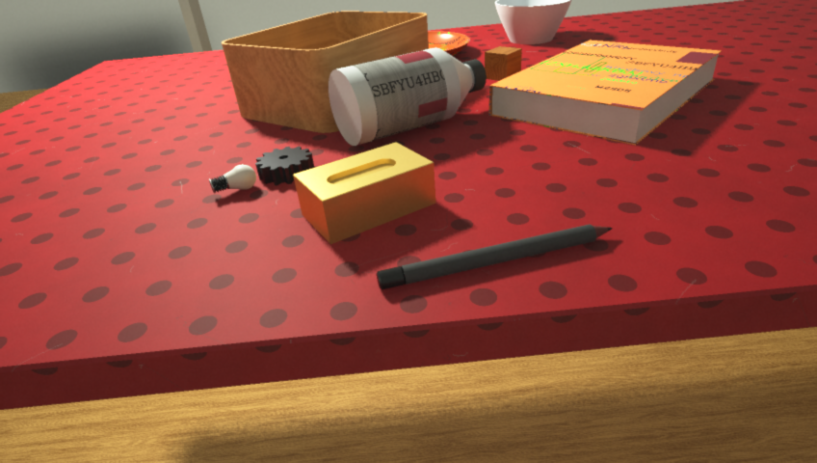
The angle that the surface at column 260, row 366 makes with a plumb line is 0°.
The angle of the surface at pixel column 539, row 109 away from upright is 0°.
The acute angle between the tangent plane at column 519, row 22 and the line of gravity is 23°.
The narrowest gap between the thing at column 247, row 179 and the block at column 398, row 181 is 6 cm.
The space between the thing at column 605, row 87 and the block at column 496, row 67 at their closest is 5 cm.
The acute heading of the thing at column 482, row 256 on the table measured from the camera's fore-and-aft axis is 78°.
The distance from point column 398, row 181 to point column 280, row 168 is 12 cm.
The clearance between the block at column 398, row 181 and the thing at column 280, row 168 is 5 cm.
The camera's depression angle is 32°.
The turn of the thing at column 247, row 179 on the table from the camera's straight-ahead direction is 62°.
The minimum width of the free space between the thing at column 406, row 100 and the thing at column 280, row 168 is 4 cm.
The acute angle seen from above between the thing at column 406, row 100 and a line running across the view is 31°.
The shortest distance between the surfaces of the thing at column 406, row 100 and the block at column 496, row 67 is 9 cm.
